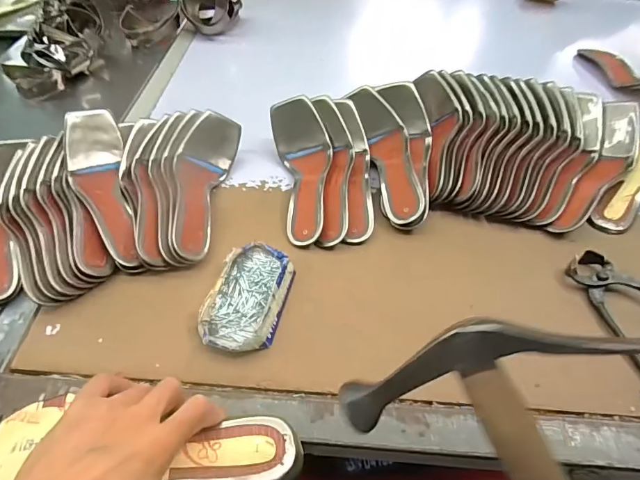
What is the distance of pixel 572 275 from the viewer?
1.527 ft

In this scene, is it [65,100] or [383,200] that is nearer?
[383,200]

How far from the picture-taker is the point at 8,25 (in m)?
1.052

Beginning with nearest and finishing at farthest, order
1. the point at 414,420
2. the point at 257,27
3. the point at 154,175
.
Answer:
the point at 414,420 < the point at 154,175 < the point at 257,27

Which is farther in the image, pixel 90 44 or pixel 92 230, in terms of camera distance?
pixel 90 44

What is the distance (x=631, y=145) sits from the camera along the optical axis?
1.869 feet

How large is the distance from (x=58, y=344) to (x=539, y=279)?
1.739ft

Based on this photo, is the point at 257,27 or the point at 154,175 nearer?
the point at 154,175

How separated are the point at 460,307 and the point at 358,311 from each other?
0.355ft

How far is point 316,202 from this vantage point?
50.2 cm

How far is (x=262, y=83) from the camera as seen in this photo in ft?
3.310

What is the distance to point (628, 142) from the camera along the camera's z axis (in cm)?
57.1

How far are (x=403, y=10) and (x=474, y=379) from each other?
1.130 metres

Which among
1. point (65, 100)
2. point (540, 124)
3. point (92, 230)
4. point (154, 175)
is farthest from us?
point (65, 100)

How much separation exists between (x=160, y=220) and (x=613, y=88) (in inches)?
32.07

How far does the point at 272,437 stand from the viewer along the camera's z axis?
0.283 m

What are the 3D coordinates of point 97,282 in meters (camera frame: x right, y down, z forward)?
(-0.258, 0.049, 0.433)

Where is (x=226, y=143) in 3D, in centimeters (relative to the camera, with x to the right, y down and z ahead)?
(-13.9, -14.2, 57.2)

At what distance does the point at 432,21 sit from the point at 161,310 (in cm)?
107.7

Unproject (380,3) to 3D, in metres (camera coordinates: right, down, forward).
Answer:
(0.155, -0.631, 1.074)

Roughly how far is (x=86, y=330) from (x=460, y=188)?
1.552 feet

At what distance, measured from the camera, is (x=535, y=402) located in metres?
0.391

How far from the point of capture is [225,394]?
14.51 inches
